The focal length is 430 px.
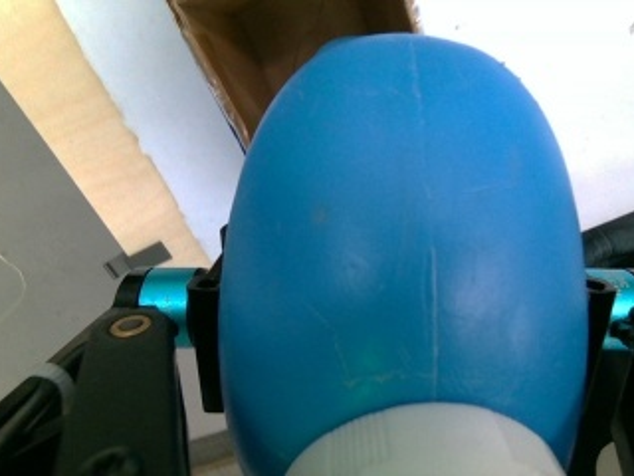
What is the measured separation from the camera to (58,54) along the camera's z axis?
13.93 inches

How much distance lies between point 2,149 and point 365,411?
1456 millimetres

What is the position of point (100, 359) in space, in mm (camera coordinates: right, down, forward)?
(-32, 18, 66)

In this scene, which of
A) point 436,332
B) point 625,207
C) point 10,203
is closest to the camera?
point 436,332

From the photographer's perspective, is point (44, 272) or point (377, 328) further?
point (44, 272)

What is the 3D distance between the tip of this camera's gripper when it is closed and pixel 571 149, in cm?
34.1

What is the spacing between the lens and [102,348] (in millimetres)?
68

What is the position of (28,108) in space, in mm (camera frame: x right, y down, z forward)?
(-240, -108, 372)

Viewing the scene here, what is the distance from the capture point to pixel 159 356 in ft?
0.219

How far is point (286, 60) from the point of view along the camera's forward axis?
35.2cm

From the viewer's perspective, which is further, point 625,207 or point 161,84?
point 625,207

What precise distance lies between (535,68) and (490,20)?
0.181 ft

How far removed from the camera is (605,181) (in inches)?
14.89

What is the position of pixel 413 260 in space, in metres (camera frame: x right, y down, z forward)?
(0.014, 0.003, 0.063)

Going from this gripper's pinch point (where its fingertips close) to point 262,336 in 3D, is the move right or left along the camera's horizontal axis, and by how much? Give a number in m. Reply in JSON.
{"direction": "left", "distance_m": 0.025}

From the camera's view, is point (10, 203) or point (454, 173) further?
point (10, 203)

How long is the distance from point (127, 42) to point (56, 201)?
3.567 feet

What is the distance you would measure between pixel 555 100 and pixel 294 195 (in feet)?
1.198

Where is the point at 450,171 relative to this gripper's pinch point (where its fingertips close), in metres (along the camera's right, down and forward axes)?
(0.004, -0.018, -0.047)

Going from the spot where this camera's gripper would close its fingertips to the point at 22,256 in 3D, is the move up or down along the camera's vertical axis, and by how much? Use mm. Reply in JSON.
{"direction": "down", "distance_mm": 49}

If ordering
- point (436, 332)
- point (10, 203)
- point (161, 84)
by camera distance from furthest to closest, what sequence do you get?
1. point (10, 203)
2. point (161, 84)
3. point (436, 332)

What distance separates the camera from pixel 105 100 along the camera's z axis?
1.197ft

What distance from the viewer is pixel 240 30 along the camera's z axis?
0.337 m

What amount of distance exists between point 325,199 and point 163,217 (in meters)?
0.368

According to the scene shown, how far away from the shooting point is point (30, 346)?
1.475 metres

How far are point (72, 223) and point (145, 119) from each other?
1.075 metres

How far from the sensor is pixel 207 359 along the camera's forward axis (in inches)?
3.45
